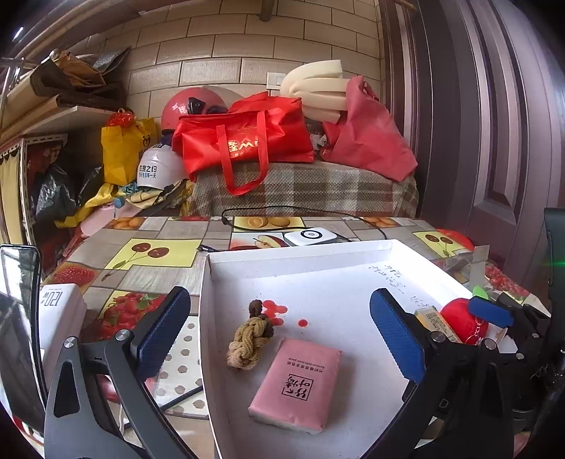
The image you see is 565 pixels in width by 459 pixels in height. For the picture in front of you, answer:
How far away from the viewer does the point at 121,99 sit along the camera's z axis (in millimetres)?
643

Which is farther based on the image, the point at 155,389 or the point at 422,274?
the point at 422,274

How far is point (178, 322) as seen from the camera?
3.63 inches

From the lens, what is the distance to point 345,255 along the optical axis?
30.9cm

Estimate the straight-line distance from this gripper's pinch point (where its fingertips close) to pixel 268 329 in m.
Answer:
0.059

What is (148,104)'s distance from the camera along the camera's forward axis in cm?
71.4

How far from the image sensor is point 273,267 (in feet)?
0.920

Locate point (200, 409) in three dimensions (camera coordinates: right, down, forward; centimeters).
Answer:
(-6.0, 13.4, 11.4)

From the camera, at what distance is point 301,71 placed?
55.3 centimetres

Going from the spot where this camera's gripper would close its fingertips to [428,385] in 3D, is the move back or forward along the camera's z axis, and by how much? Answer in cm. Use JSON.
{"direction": "back", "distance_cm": 8.7}

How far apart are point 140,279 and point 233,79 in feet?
2.820

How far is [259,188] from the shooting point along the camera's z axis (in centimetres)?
60.3

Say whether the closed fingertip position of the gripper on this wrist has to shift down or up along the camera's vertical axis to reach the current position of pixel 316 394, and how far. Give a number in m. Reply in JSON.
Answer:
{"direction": "down", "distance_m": 0.071}

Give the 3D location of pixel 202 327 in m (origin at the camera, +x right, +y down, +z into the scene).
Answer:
(-0.061, 0.076, 0.152)

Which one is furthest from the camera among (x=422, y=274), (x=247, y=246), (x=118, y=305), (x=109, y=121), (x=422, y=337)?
(x=109, y=121)

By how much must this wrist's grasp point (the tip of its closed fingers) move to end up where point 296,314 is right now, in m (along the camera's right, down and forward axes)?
(0.018, 0.054, 0.091)

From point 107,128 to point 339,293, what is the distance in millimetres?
780

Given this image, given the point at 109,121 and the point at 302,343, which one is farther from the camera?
the point at 109,121

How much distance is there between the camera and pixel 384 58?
688mm

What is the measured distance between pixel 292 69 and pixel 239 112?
17.94 inches

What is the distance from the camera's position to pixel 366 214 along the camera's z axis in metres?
0.628

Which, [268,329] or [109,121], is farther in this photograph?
[109,121]

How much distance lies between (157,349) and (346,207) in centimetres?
63.7

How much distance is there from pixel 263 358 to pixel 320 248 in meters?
0.172

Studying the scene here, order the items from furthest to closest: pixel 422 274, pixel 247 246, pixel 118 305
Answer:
pixel 247 246
pixel 422 274
pixel 118 305

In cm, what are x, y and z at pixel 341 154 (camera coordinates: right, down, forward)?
(19.3, -23.9, 63.2)

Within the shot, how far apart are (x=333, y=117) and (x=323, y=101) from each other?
7.5 centimetres
